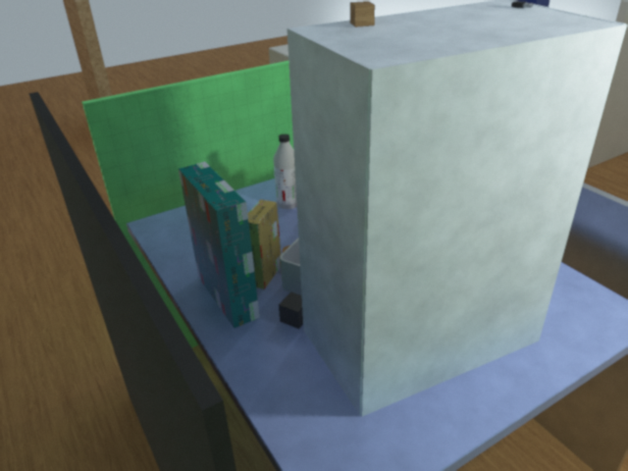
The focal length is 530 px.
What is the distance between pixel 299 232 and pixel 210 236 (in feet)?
0.65

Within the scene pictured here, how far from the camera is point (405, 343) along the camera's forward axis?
0.87 meters

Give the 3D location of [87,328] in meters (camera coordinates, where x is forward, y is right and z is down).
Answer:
(2.064, -0.875, 0.359)

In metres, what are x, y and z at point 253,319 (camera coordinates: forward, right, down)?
(1.123, -0.127, 0.177)

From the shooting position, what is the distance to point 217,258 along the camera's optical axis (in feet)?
3.44

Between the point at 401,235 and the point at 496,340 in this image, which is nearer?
the point at 401,235

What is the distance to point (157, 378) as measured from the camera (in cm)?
71.8

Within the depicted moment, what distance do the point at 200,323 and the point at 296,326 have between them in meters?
0.20

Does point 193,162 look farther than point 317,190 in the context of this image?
Yes

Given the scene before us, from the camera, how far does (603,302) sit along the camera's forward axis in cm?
113.9

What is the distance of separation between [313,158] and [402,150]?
180 millimetres

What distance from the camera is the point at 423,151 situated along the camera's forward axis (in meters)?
0.68

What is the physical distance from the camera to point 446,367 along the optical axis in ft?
3.13

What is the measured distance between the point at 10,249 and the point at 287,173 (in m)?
1.77

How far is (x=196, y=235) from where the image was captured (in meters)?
1.14

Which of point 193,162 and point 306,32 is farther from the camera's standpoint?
point 193,162

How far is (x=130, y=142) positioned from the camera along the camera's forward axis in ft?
4.88
